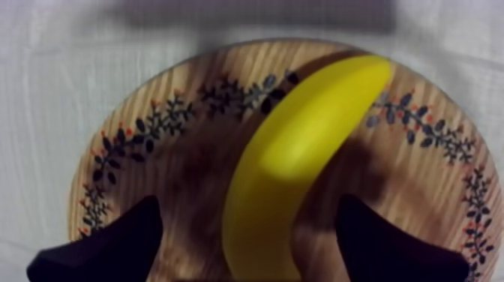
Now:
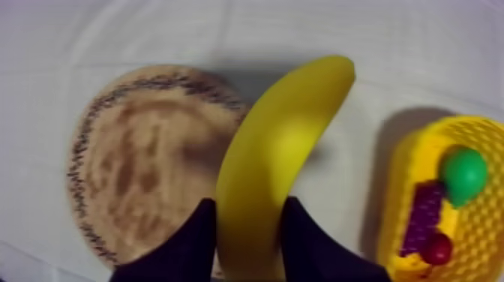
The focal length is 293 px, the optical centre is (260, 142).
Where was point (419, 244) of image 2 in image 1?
out of view
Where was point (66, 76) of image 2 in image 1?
[24, 81]
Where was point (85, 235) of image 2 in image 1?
out of view
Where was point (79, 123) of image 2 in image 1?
[76, 193]
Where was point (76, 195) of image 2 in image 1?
out of view
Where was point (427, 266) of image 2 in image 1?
out of view
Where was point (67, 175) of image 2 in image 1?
out of view
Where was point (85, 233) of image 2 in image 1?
out of view
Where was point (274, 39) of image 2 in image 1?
out of view
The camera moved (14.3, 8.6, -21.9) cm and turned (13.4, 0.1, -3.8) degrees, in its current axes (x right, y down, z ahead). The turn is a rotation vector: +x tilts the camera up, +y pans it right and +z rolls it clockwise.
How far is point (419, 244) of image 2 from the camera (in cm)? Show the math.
Same point in image 1: out of view, so can't triangulate
Depth by eye ≈ 30.5 cm
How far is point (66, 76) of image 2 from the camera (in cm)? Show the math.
Same point in image 1: (24, 81)
Lens distortion: too large to triangulate
Depth by eye ≈ 37.6 cm
